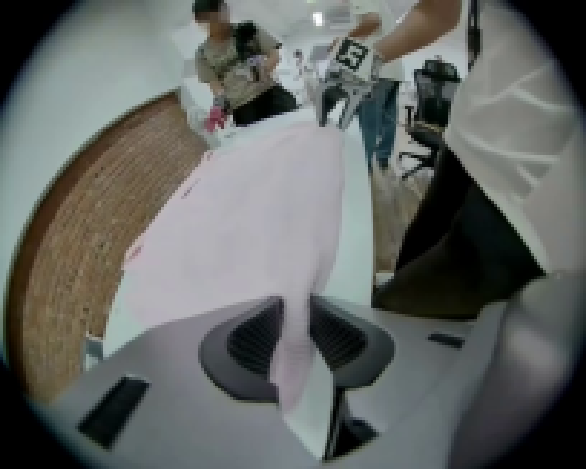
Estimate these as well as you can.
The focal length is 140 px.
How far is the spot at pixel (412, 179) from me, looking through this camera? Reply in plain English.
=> Close to 1.052 m.
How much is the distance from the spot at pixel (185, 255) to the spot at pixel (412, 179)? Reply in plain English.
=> approx 1.657 m
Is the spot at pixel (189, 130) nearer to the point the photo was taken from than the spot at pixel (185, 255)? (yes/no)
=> No.
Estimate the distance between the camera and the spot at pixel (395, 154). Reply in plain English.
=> 1.279 m from the camera.
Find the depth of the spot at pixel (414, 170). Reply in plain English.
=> Depth: 0.990 m.
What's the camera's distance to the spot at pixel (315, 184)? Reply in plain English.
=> I'd say 0.165 m.
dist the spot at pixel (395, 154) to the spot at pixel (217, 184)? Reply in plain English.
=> Around 1.852 m.
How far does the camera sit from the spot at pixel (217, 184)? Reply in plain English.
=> I'd estimate 0.251 m.
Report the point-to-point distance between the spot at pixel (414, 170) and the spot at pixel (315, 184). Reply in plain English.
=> Roughly 1.456 m in a straight line.
